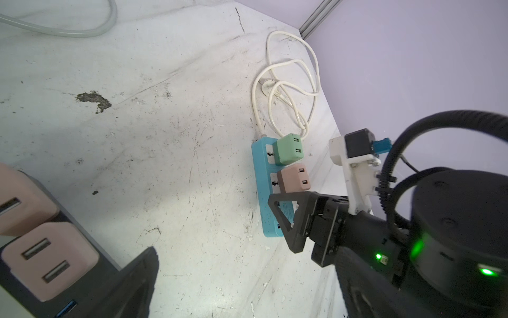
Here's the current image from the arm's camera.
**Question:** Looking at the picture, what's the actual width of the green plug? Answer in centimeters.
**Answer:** Approx. 4.8 cm.

